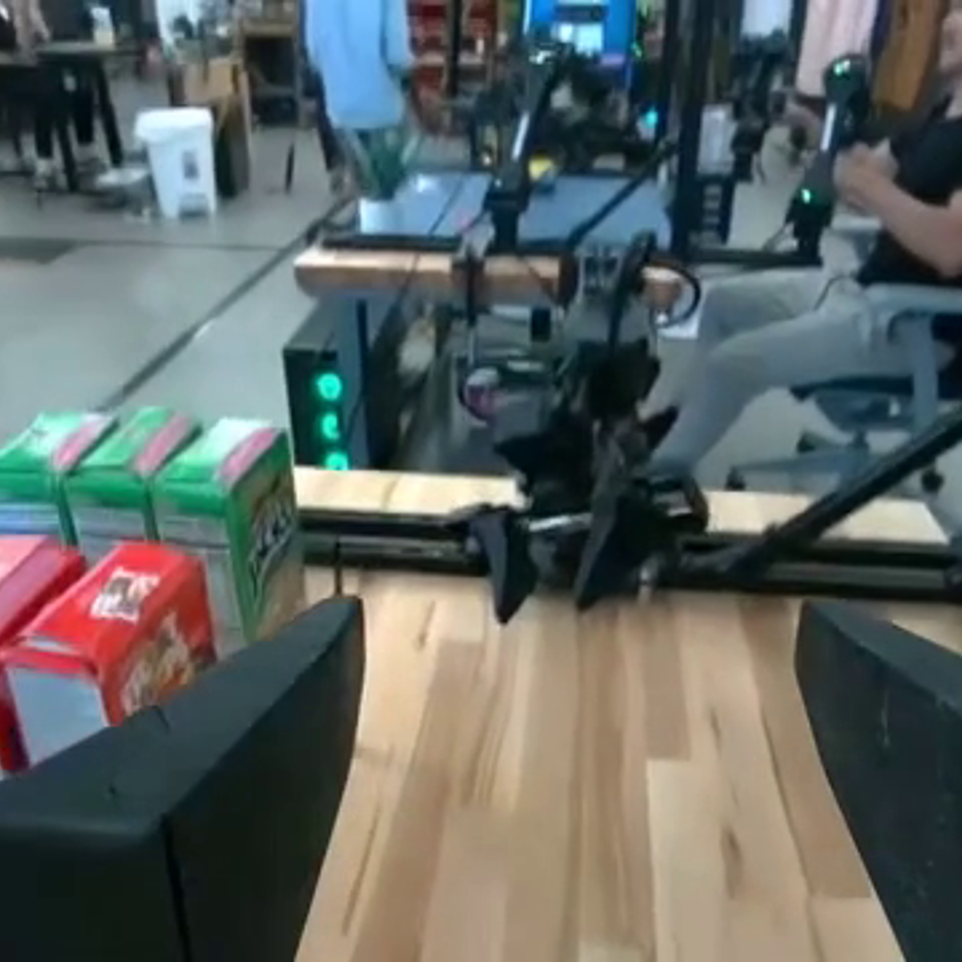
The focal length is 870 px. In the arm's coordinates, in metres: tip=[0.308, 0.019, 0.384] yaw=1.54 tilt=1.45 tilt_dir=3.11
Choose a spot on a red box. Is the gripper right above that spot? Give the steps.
Red box: pixel (113, 645)
Spot straight below the gripper: below the image
Gap right in the image: about -0.149 m
Gap up in the image: about 0.153 m
Image right, in the arm's axes = (cos(yaw), sin(yaw)) = (cos(1.54), sin(1.54)) = (0.031, 1.000)
Image up, in the arm's axes = (-sin(yaw), cos(yaw)) = (-1.000, 0.031)
Move = gap right * image right + gap up * image up = -0.149 * (0.031, 1.000) + 0.153 * (-1.000, 0.031) = (-0.158, -0.144) m
Goal = tip + move = (0.308, 0.019) + (-0.158, -0.144) = (0.150, -0.125) m
Distance to move = sqrt((-0.158)^2 + (-0.144)^2) = 0.214 m
Lined up (within 0.02 m)? 0.214 >= 0.02, so no
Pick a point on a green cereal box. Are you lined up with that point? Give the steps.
Green cereal box: pixel (225, 509)
Spot straight below the gripper: below the image
Gap right in the image: about -0.143 m
Gap up in the image: about 0.263 m
Image right, in the arm's axes = (cos(yaw), sin(yaw)) = (cos(1.54), sin(1.54)) = (0.031, 1.000)
Image up, in the arm's axes = (-sin(yaw), cos(yaw)) = (-1.000, 0.031)
Move = gap right * image right + gap up * image up = -0.143 * (0.031, 1.000) + 0.263 * (-1.000, 0.031) = (-0.267, -0.135) m
Goal = tip + move = (0.308, 0.019) + (-0.267, -0.135) = (0.041, -0.116) m
Distance to move = sqrt((-0.267)^2 + (-0.135)^2) = 0.299 m
Lined up (within 0.02 m)? 0.299 >= 0.02, so no
